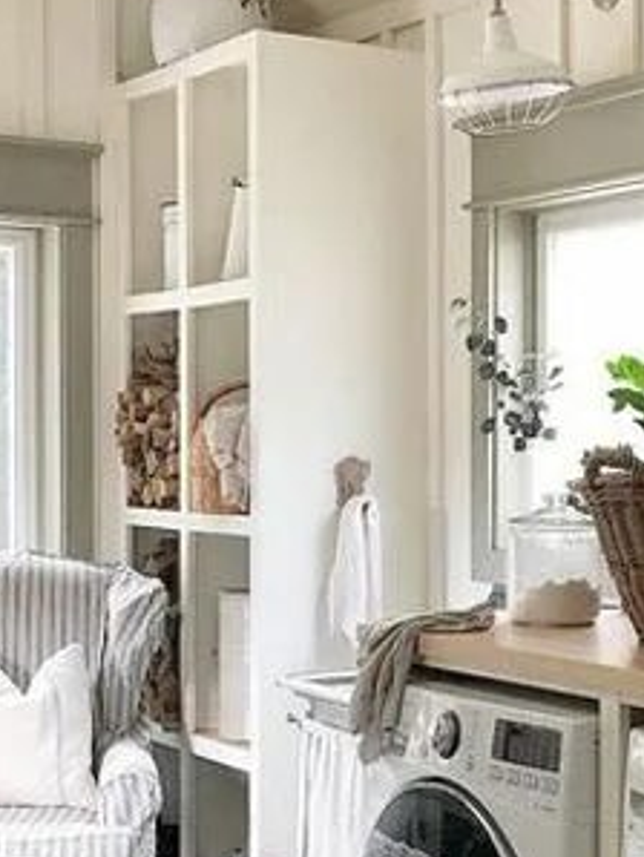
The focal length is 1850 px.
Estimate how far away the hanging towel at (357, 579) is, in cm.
424.2
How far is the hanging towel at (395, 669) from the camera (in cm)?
301.4
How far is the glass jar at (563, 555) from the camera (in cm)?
317.8
